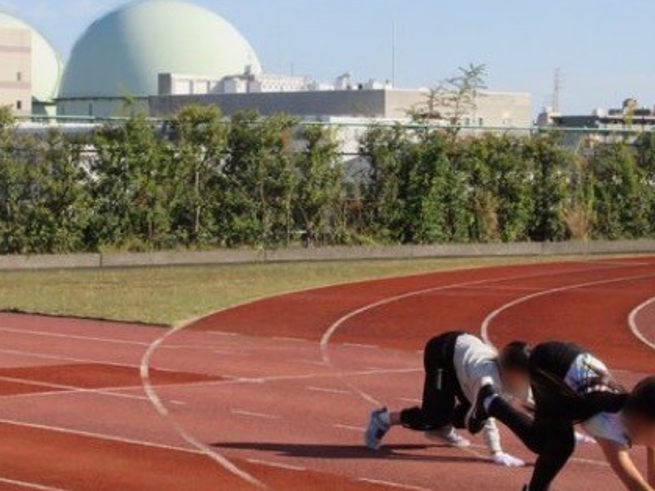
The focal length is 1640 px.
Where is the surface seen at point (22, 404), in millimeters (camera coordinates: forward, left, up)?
(16642, 3082, -1605)

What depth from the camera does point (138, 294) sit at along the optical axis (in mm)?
28998

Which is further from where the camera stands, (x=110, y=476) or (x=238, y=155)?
(x=238, y=155)

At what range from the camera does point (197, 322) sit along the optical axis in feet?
81.8

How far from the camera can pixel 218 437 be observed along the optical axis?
1477 centimetres

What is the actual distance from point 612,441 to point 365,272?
2545 centimetres

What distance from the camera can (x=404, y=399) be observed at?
57.1ft

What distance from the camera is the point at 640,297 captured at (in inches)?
1215

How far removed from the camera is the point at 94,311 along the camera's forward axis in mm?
25528

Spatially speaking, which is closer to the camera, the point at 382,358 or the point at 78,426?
the point at 78,426

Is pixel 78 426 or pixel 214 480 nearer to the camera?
pixel 214 480

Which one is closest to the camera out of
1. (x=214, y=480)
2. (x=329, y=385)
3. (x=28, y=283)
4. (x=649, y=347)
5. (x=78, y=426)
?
(x=214, y=480)

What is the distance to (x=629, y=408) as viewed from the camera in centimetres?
1036

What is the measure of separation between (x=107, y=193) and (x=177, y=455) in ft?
89.1

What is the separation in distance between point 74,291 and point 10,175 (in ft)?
32.2

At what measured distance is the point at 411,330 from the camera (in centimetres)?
2468

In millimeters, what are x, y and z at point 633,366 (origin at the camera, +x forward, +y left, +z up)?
(20799, -3892, -1538)

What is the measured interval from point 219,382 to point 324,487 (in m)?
5.96

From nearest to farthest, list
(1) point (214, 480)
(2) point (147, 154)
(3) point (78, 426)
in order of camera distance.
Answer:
1. (1) point (214, 480)
2. (3) point (78, 426)
3. (2) point (147, 154)

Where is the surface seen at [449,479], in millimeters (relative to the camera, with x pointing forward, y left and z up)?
(13007, -968, -1856)

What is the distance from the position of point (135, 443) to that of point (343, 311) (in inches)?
512

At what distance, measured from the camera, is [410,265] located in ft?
129

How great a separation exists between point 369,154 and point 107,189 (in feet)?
27.3
